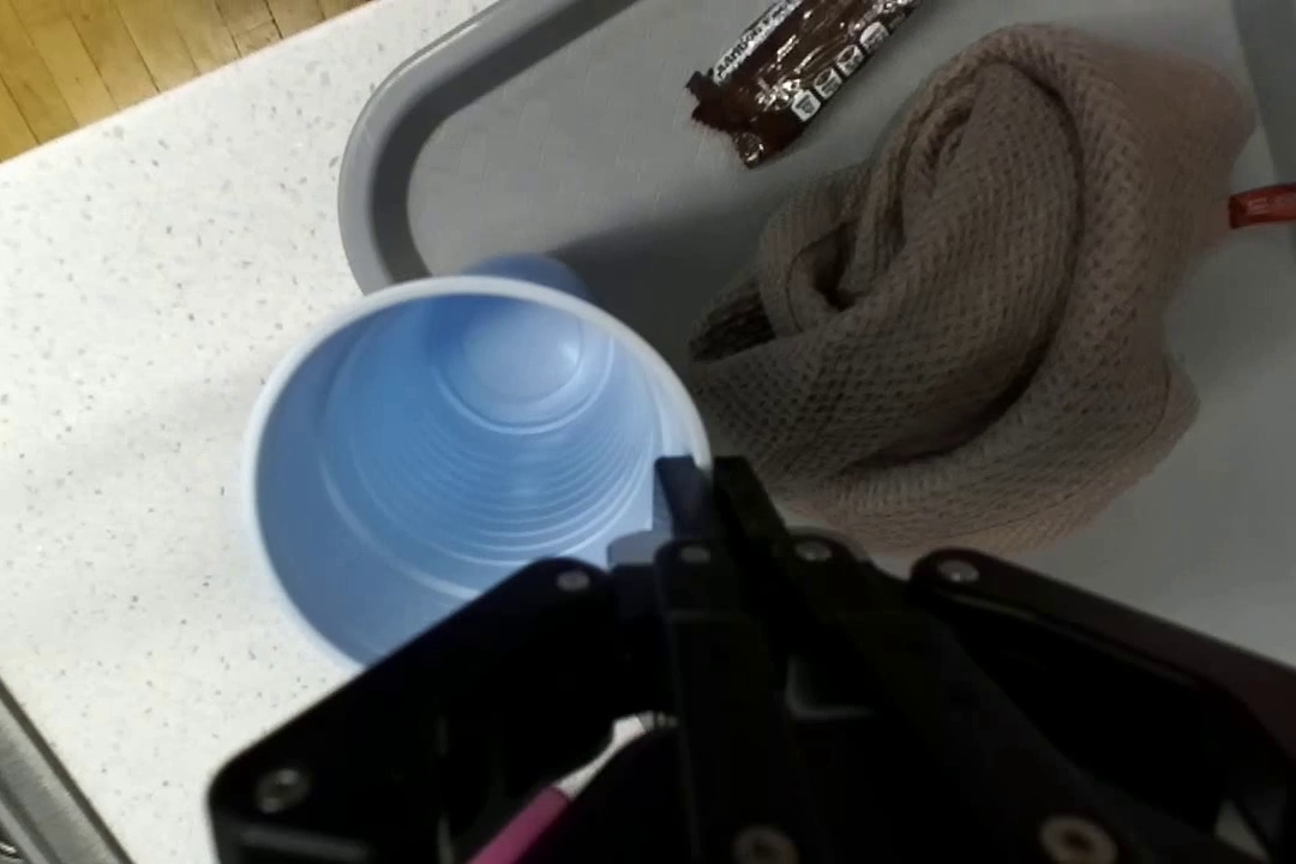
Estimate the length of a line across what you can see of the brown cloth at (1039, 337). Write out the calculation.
Actual size: about 12.3 cm
Edge pixels: (873, 152), (1154, 466)
Size in pixels = sqrt((1154 - 873)^2 + (466 - 152)^2) = 421 px
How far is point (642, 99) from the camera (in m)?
0.287
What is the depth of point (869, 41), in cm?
25.6
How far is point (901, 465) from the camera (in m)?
0.267
